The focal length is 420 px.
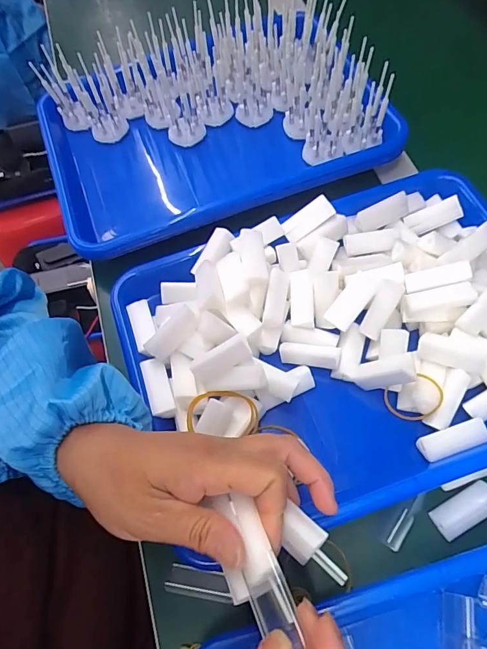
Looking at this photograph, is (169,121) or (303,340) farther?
(169,121)

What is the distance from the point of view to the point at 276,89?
448mm

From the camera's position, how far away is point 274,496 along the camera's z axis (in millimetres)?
198

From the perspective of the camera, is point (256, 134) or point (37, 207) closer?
point (256, 134)

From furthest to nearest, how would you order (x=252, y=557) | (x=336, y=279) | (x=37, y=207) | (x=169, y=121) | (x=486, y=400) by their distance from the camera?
(x=37, y=207), (x=169, y=121), (x=336, y=279), (x=486, y=400), (x=252, y=557)

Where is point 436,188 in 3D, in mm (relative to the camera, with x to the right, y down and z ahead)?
(172, -118, 387)

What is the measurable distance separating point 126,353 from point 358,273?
19.4cm

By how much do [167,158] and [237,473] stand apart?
36.2 centimetres

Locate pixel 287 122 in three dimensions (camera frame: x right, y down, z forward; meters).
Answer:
(0.043, -0.199, 0.439)

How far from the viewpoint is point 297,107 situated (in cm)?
44.0

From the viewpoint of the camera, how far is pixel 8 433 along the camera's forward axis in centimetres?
21.8

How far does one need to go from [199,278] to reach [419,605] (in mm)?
278

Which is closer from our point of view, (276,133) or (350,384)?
(350,384)

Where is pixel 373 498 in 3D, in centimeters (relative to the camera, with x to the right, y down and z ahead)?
(8.4, 11.5, 26.5)

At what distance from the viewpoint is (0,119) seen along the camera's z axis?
3.353 ft

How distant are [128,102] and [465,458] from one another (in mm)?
459

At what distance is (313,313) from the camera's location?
0.35 meters

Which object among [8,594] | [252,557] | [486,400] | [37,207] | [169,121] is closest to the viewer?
[252,557]

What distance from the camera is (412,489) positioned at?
0.871 feet

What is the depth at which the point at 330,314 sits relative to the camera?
327mm

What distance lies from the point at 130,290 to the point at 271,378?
15.0cm

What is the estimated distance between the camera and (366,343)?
0.33m

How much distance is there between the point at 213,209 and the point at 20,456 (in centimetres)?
25.2
